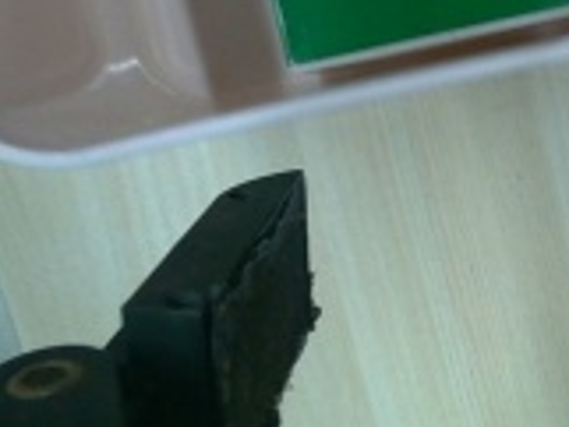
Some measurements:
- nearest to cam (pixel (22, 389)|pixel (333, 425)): Pixel (22, 389).
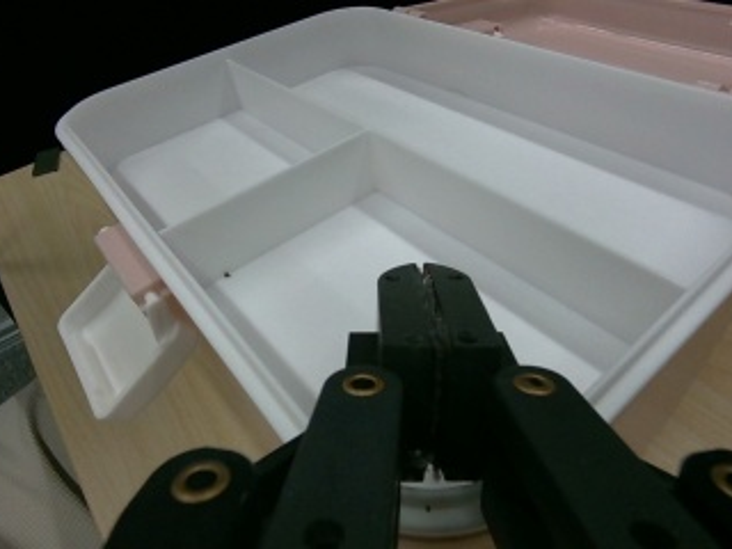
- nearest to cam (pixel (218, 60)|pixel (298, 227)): Pixel (298, 227).
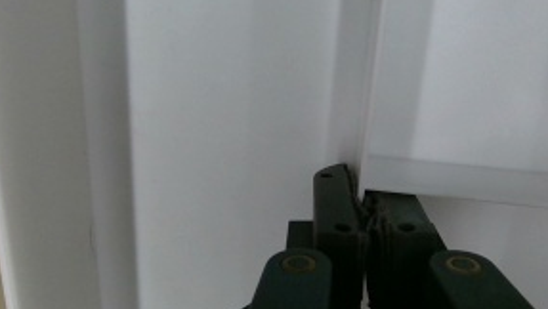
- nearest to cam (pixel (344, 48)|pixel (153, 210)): Pixel (344, 48).
